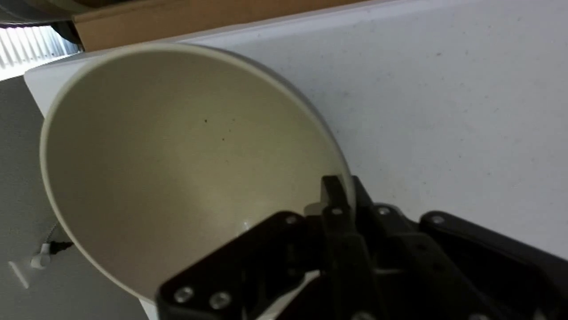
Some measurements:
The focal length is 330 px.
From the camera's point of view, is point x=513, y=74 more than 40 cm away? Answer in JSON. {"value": false}
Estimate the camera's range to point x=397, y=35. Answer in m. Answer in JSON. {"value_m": 0.181}
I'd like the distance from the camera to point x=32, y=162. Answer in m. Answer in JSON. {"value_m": 0.653}
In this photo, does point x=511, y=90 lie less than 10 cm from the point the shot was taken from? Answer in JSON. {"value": false}
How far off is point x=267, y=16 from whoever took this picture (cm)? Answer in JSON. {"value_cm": 21.7}
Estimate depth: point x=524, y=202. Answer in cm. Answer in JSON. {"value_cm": 21.4}
